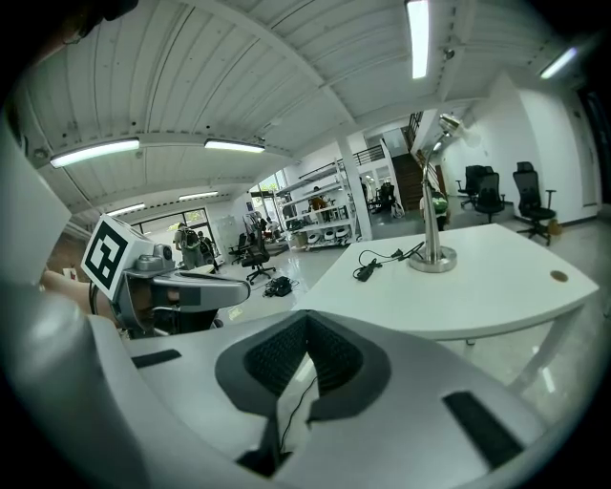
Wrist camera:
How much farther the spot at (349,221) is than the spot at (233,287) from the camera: 112 in.
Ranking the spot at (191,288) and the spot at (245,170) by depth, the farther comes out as the spot at (245,170).
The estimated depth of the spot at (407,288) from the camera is 12 in.
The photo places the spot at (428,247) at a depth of 14 in.
